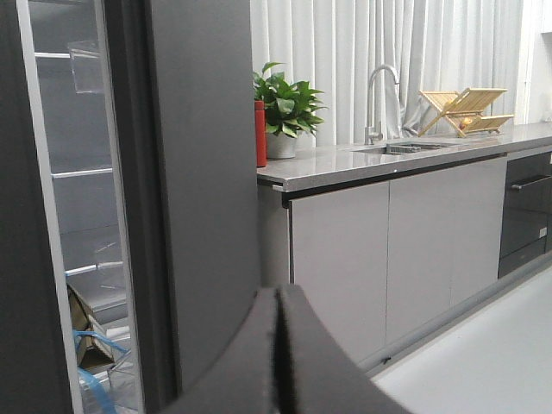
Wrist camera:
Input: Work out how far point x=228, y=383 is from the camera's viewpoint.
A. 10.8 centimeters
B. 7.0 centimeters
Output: B.
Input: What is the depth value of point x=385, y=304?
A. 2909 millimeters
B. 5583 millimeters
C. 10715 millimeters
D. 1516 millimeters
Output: D.
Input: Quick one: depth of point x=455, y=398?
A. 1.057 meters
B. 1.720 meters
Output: B.
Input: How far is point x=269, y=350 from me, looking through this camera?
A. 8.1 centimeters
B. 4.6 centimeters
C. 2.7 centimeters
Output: A.
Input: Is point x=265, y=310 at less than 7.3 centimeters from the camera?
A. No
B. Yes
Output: A.
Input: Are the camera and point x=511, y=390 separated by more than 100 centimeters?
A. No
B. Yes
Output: B.
